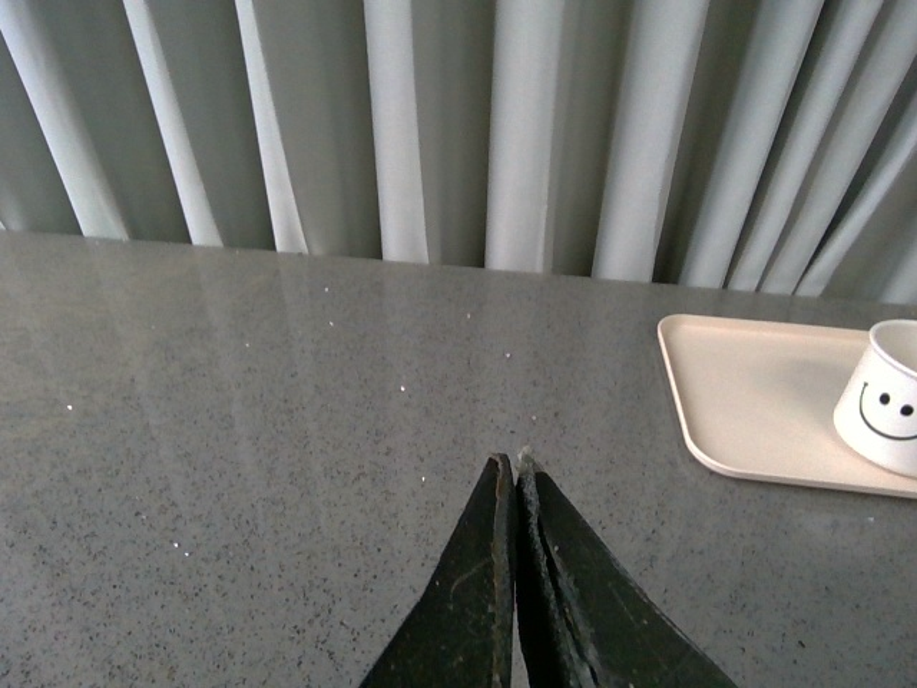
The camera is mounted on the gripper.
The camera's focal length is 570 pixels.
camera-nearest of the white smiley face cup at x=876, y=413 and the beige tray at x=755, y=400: the white smiley face cup
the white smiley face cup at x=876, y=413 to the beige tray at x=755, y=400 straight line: 9.2 centimeters
